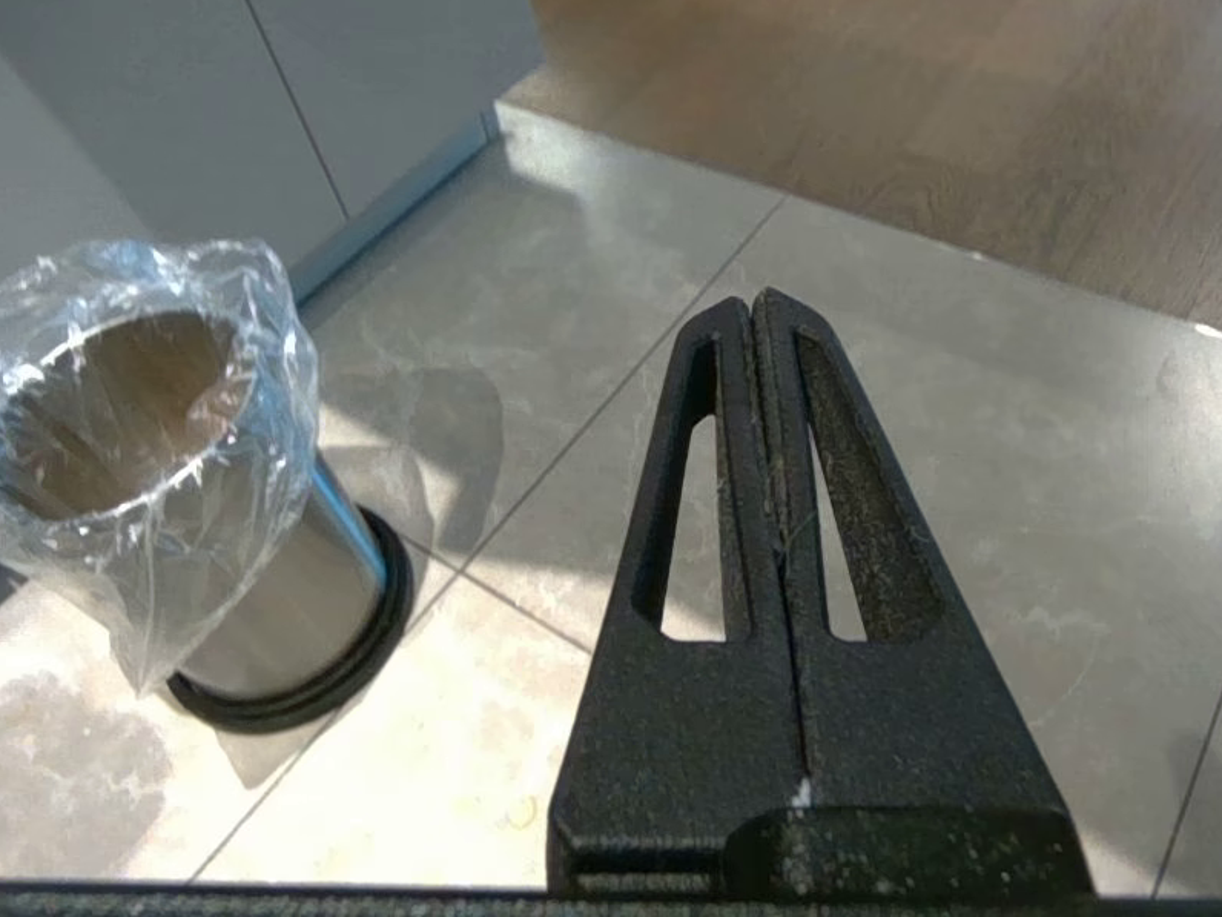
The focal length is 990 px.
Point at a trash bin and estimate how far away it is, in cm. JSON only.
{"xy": [215, 492], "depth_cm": 63.0}
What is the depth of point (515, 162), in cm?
125.1
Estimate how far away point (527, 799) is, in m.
0.743
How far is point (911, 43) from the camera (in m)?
1.339
